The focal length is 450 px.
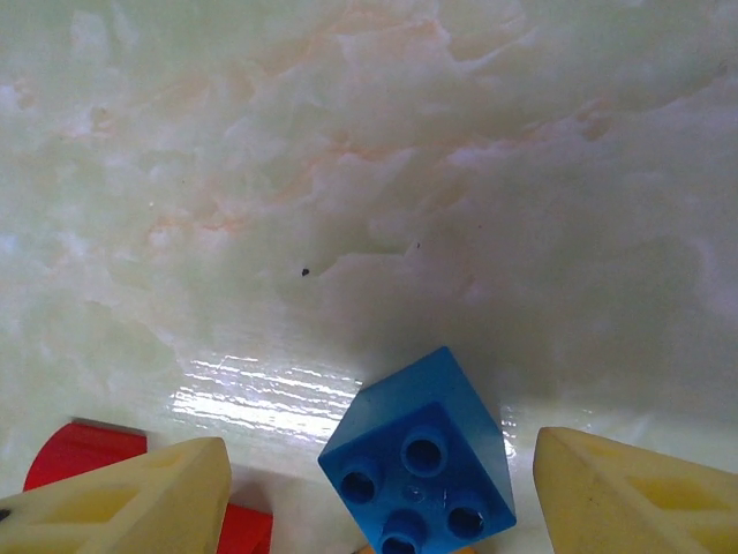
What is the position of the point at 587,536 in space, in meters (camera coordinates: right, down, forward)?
(0.035, 0.042, 0.072)

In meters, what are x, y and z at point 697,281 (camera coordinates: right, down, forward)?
(0.083, 0.001, 0.113)

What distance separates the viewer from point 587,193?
0.12 meters

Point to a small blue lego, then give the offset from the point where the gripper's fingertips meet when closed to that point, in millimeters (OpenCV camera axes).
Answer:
[421, 456], offset (9, 1, 1)

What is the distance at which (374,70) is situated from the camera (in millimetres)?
122

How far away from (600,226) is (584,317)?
0.080 ft

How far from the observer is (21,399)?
16.4 cm

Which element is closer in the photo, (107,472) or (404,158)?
(107,472)

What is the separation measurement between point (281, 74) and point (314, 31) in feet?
0.05

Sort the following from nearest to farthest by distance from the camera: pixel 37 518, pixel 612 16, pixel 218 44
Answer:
pixel 37 518, pixel 612 16, pixel 218 44

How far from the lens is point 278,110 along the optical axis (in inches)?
5.10

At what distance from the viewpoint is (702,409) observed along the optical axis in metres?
0.12

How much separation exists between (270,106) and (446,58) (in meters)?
0.05

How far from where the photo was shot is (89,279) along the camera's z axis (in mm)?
151

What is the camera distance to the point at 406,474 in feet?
0.32

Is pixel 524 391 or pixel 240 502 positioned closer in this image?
pixel 524 391

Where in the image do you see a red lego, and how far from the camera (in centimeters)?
[87,450], 14.8 centimeters

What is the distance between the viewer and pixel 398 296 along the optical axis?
129mm

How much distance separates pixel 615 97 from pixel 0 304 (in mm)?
208
